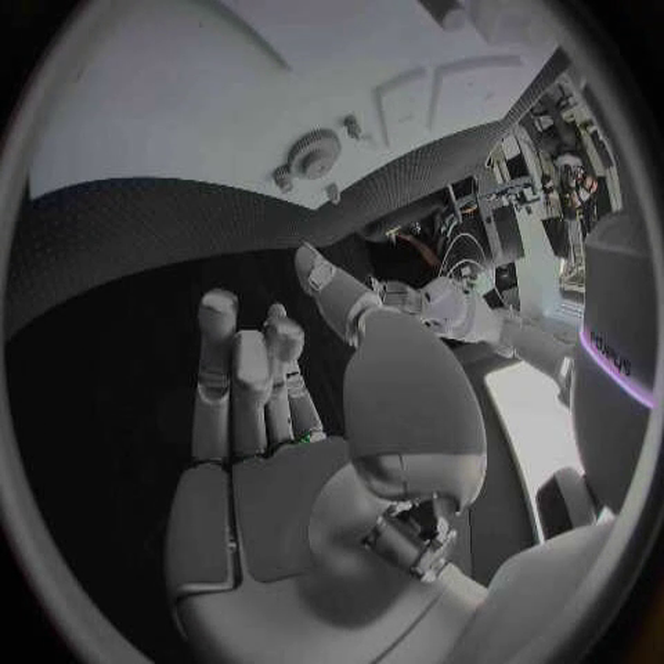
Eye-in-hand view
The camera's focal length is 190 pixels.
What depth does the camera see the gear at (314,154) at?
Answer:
16.0 cm.
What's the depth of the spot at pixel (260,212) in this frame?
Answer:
Maybe 26.2 cm.
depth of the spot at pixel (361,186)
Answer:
That's 33.2 cm.
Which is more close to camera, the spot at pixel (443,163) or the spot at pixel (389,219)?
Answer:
The spot at pixel (443,163) is closer.
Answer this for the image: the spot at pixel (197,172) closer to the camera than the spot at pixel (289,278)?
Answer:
yes
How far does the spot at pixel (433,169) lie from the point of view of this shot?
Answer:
34.6 cm, roughly.
